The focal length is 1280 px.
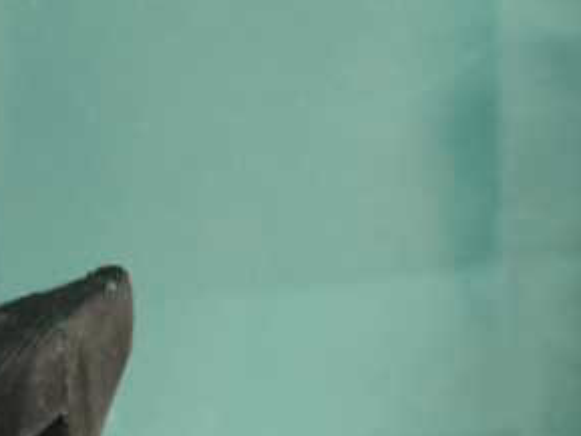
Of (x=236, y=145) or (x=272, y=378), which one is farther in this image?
(x=272, y=378)

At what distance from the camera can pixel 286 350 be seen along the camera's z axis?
1.413 ft

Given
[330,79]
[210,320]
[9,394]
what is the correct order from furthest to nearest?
[210,320]
[330,79]
[9,394]

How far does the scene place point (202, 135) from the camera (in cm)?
39.6

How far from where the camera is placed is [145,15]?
37.9cm

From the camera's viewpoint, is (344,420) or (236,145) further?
(344,420)

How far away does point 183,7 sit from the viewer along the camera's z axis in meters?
0.379

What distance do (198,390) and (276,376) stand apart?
0.027 meters

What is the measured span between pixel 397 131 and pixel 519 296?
7.5 centimetres

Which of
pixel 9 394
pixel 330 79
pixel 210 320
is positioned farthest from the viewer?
pixel 210 320

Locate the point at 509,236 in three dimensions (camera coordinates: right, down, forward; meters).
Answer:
(0.072, 0.006, 0.420)

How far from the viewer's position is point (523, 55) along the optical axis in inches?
15.52

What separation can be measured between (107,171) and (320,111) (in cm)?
6.9

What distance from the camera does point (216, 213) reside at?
1.337 feet

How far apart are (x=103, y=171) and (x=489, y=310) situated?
0.137m

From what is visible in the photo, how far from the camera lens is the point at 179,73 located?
387mm

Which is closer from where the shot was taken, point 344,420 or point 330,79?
point 330,79

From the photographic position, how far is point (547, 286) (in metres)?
0.429

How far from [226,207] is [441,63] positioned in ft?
0.267

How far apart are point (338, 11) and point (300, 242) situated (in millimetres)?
77

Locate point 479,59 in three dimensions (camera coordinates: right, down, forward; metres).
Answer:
(0.058, -0.049, 0.393)

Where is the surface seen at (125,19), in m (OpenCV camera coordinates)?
(-0.048, -0.059, 0.380)

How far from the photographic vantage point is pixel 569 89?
15.76 inches
